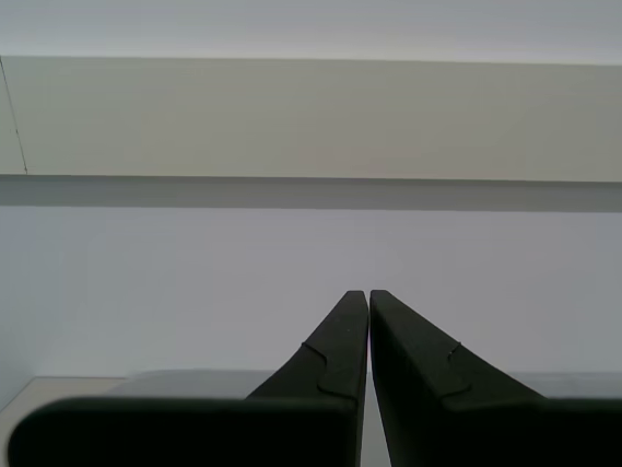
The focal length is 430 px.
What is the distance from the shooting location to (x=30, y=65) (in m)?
0.419

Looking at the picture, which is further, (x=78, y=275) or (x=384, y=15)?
(x=78, y=275)

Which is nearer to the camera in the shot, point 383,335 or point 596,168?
point 383,335

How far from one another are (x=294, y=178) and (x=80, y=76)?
0.237m

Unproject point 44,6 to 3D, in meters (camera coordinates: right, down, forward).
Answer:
(-0.266, -0.227, 0.437)

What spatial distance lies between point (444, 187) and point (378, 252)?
4.33 inches

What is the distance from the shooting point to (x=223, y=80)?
42.0cm

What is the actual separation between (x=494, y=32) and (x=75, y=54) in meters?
0.431

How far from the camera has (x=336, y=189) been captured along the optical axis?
0.505 meters

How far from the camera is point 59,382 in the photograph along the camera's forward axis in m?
0.590

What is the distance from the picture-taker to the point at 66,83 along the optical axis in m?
0.424

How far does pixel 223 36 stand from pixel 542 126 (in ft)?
1.108

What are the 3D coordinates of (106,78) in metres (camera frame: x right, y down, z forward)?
(-0.198, -0.151, 0.421)

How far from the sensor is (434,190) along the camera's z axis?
1.648 feet

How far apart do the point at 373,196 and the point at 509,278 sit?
20.8cm

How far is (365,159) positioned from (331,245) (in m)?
0.127

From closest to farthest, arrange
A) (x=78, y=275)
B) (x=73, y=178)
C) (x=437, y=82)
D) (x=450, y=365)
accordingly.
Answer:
1. (x=450, y=365)
2. (x=437, y=82)
3. (x=73, y=178)
4. (x=78, y=275)

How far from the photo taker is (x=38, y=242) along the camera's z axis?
535mm

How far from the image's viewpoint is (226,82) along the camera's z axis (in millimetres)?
421

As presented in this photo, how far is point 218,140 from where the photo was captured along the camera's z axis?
17.42 inches

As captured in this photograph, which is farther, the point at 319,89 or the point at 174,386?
the point at 174,386

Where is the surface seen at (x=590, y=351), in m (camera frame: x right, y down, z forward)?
(0.382, 0.161, 0.567)

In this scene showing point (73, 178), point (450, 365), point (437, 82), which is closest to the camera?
point (450, 365)
